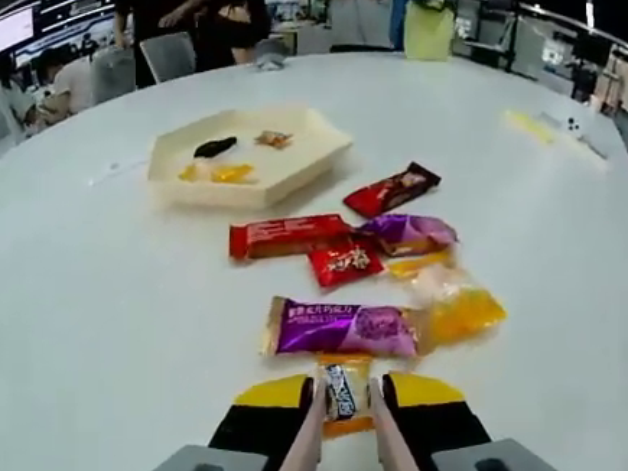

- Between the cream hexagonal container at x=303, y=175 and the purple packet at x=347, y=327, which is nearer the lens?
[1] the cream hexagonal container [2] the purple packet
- [2]
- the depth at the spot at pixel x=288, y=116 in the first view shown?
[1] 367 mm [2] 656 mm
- [1]
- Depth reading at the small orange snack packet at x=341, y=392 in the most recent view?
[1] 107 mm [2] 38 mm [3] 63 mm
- [1]
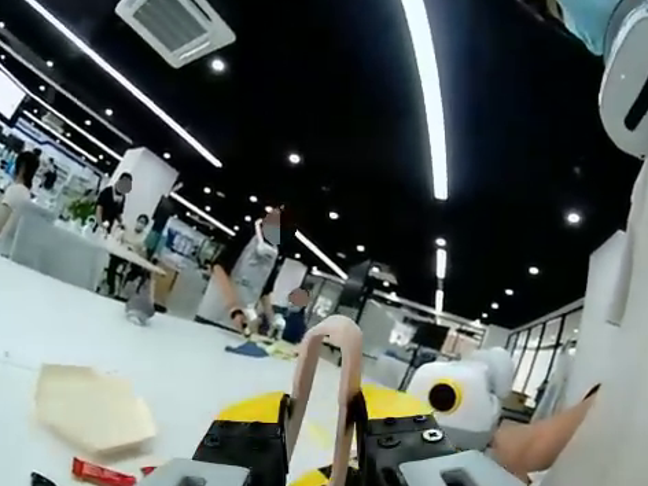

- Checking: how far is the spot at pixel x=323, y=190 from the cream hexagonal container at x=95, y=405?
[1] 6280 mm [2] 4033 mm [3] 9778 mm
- [2]
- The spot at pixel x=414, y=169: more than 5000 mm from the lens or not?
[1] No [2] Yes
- [1]
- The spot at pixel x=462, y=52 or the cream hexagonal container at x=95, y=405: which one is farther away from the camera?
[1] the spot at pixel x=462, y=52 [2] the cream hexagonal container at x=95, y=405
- [1]
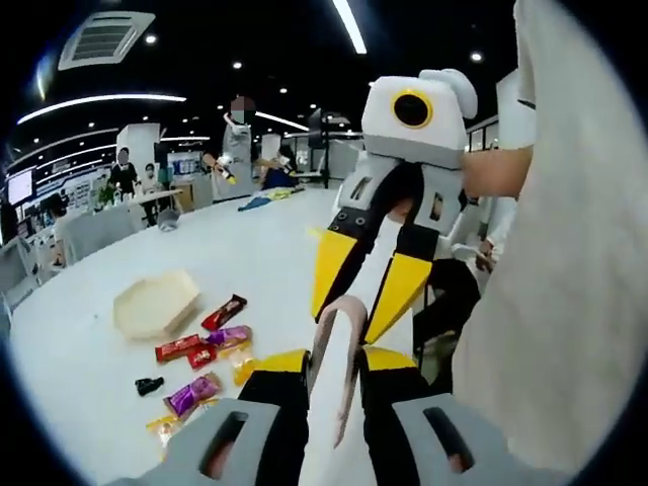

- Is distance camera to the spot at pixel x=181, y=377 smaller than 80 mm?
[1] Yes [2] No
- [2]
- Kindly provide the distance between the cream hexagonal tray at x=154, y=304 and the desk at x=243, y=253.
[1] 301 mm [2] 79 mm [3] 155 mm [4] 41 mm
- [1]
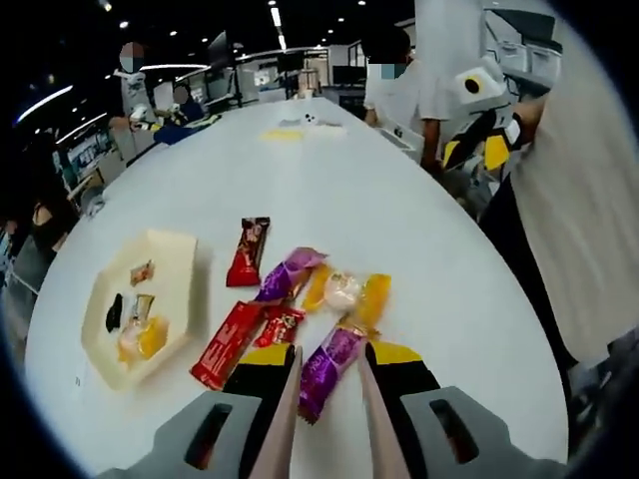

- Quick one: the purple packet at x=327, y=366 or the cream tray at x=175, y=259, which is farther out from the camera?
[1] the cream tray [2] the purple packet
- [1]
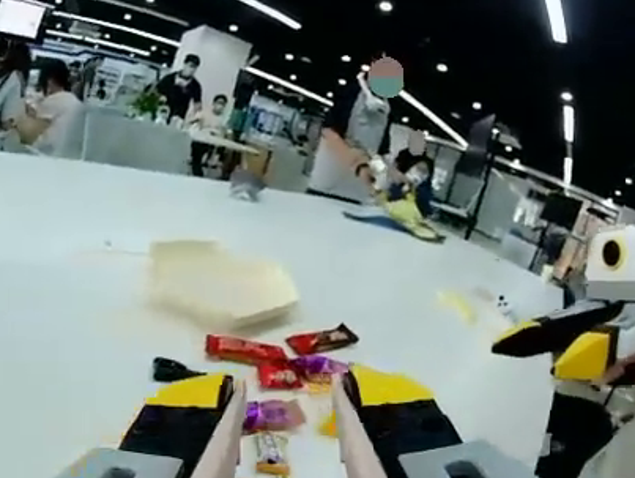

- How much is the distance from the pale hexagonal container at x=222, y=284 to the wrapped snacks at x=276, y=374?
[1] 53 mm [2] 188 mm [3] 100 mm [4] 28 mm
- [2]
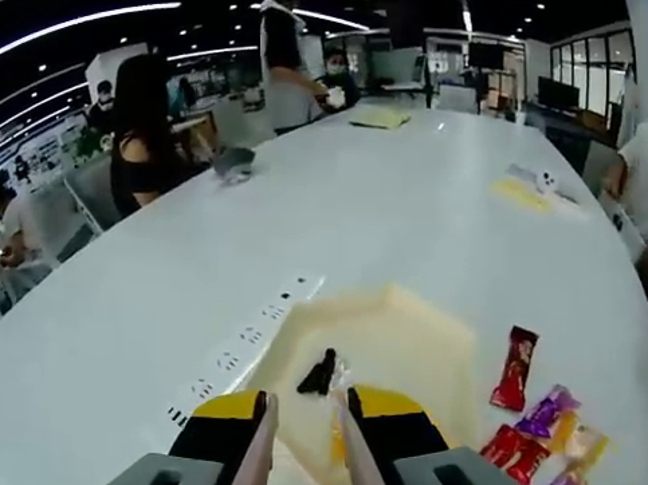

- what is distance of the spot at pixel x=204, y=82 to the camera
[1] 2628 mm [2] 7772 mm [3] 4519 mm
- [3]
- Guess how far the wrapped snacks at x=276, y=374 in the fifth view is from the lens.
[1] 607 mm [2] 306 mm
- [2]
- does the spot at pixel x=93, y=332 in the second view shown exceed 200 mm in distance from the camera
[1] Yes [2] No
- [1]
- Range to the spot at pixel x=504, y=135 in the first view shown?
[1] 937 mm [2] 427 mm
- [2]
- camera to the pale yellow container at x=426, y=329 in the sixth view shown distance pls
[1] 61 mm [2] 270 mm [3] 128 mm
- [2]
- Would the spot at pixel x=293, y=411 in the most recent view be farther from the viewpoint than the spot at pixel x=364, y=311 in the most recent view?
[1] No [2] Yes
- [1]
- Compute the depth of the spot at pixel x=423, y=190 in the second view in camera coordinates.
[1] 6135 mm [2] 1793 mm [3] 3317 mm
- [3]
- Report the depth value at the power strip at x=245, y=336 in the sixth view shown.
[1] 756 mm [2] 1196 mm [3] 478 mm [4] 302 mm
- [4]
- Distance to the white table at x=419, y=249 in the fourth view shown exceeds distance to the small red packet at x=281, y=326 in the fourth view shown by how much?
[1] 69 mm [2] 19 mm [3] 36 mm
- [1]
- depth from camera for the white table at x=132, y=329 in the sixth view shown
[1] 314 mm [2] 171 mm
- [1]
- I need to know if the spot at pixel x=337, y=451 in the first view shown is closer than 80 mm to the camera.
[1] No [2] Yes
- [1]
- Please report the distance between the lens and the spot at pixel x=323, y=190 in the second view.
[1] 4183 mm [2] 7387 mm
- [1]
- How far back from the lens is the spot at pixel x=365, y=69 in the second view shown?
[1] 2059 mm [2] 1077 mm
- [1]
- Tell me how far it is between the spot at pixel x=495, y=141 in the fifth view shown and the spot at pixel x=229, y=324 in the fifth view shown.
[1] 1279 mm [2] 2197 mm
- [2]
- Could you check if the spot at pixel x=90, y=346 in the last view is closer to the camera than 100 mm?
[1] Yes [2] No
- [2]
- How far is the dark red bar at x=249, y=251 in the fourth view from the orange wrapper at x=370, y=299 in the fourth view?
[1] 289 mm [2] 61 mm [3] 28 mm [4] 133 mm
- [4]
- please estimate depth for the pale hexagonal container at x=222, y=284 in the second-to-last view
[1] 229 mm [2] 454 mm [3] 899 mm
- [2]
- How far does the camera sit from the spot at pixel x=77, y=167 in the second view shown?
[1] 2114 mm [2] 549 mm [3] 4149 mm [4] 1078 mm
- [3]
